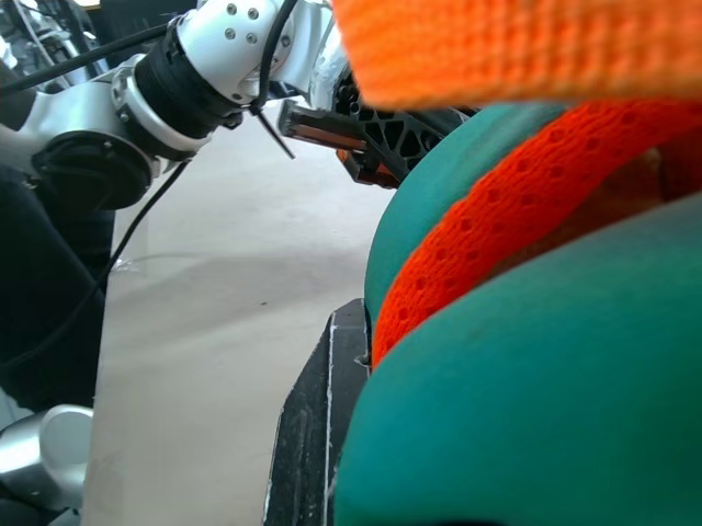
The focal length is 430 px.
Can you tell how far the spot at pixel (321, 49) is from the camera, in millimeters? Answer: 220 mm
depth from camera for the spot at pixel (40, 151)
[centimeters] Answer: 26.4 cm
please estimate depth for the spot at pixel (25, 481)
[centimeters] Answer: 34.5 cm
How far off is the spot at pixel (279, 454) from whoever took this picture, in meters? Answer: 0.067 m
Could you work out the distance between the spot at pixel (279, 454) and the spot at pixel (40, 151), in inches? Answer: 11.2 in
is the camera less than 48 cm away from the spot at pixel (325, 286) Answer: yes
